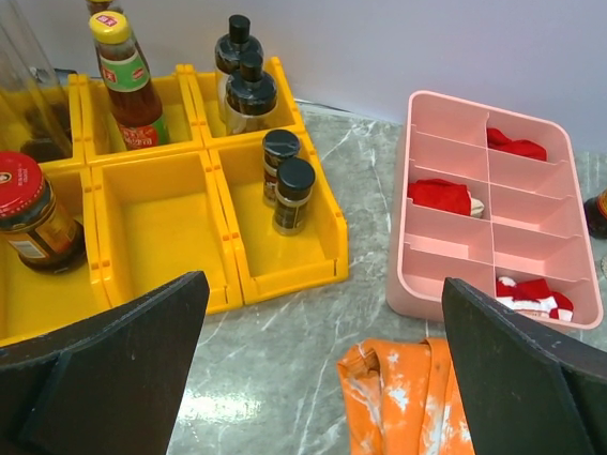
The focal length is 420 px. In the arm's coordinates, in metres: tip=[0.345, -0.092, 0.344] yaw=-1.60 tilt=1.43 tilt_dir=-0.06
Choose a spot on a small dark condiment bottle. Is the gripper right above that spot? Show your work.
Small dark condiment bottle: at (296, 176)
Where the gripper would land: (270, 416)
Offset right in the image ≈ -0.001 m
Offset up in the image ≈ 0.218 m
Image right, in the arm's axes = (cos(yaw), sin(yaw)) = (cos(-1.60), sin(-1.60)) = (-0.029, -1.000)
Image up, in the arm's axes = (-sin(yaw), cos(yaw)) = (1.000, -0.029)
Move = offset right · image right + offset up · image up = -0.001 · (-0.029, -1.000) + 0.218 · (1.000, -0.029) = (0.218, -0.005) m
Goal = tip + move = (0.345, -0.092) + (0.218, -0.005) = (0.563, -0.097) m
Distance to move = √(0.218² + (-0.005)²) = 0.218 m
Lined up (within 0.02 m)? 0.218 ≥ 0.02, so no
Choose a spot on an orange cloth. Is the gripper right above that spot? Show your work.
Orange cloth: at (410, 438)
Where the gripper would land: (270, 416)
Offset right in the image ≈ 0.132 m
Offset up in the image ≈ -0.021 m
Image right, in the arm's axes = (cos(yaw), sin(yaw)) = (cos(-1.60), sin(-1.60)) = (-0.029, -1.000)
Image up, in the arm's axes = (-sin(yaw), cos(yaw)) = (1.000, -0.029)
Move = offset right · image right + offset up · image up = 0.132 · (-0.029, -1.000) + (-0.021) · (1.000, -0.029) = (-0.025, -0.131) m
Goal = tip + move = (0.345, -0.092) + (-0.025, -0.131) = (0.320, -0.223) m
Distance to move = √((-0.025)² + (-0.131)²) = 0.133 m
Lined up (within 0.02 m)? 0.133 ≥ 0.02, so no
